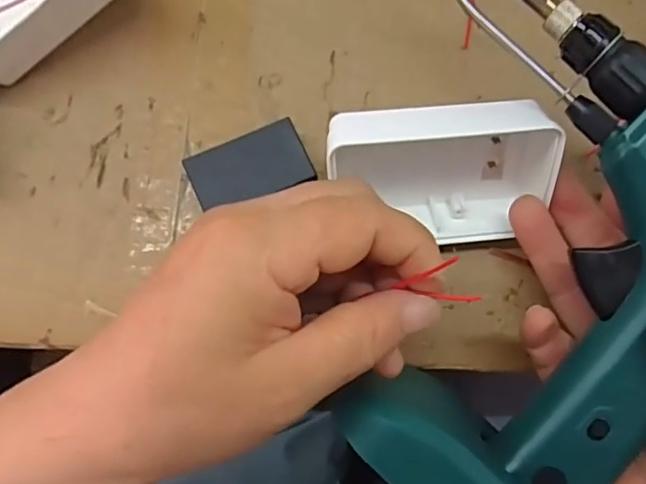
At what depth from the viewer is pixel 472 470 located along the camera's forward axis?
0.558ft

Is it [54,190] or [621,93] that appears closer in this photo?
[621,93]

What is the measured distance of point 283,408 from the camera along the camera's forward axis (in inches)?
6.06

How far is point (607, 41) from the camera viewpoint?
0.177 meters

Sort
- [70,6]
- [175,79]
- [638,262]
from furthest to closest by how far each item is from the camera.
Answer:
[175,79], [70,6], [638,262]

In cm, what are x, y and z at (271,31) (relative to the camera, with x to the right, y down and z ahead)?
(-2.3, -9.9, 26.4)

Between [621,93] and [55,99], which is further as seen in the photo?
[55,99]

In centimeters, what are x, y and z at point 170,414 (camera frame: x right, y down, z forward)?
(-3.9, 4.5, 14.6)

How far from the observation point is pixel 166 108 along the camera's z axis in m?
0.259

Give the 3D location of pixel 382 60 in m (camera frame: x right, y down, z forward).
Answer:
(0.029, -0.085, 0.259)

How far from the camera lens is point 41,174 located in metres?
0.255

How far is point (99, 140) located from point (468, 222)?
0.166 meters

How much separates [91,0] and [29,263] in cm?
11.2

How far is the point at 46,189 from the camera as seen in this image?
25.4 cm

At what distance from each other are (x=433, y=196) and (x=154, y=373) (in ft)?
0.469

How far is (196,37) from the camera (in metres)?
0.264

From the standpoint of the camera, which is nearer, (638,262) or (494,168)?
(638,262)

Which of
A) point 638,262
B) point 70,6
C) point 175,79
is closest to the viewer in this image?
point 638,262

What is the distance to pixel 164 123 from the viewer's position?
25.7 centimetres

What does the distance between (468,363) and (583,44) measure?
137 millimetres

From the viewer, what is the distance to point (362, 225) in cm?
15.4

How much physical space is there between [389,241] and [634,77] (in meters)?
0.104

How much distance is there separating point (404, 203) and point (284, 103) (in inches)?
2.85
